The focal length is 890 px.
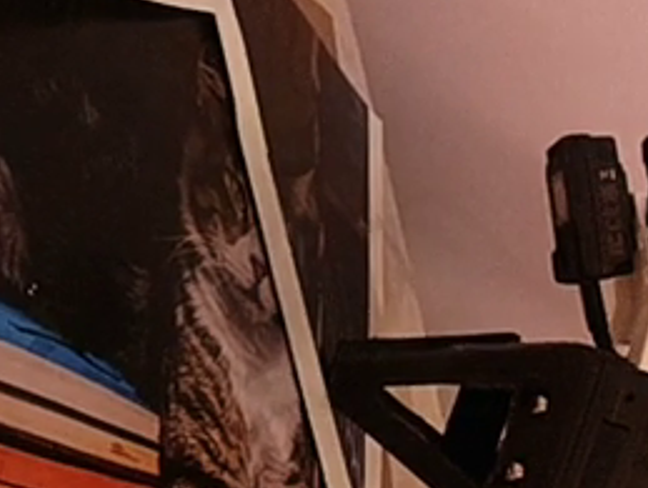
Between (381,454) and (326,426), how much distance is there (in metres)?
0.059

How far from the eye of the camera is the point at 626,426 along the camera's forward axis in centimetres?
26.6

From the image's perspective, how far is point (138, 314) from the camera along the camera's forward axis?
248mm

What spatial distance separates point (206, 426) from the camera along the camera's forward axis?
0.271 m

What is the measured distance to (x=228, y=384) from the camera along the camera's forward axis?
0.289 metres

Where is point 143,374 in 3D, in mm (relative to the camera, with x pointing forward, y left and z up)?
(246, 51, -37)

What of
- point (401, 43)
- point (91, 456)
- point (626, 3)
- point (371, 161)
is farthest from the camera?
point (401, 43)

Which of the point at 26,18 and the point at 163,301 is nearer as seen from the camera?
the point at 26,18

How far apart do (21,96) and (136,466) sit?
104 mm

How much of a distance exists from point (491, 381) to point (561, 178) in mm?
91

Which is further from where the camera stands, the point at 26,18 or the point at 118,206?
the point at 118,206

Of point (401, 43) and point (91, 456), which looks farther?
point (401, 43)

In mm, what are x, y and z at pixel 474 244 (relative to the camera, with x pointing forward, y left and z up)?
(581, -99, 0)

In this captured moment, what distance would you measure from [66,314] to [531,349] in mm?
140

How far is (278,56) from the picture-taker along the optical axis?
1.246ft

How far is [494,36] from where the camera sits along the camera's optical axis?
554mm

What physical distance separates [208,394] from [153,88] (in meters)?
0.099

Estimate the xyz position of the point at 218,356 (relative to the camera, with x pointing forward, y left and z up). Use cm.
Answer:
(28.8, 3.4, -3.7)

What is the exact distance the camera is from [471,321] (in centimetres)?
59.1

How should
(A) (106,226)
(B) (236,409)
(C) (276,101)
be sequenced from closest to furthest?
(A) (106,226)
(B) (236,409)
(C) (276,101)

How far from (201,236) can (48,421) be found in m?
0.101

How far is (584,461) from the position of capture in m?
0.259

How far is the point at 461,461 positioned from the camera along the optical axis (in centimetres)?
27.2
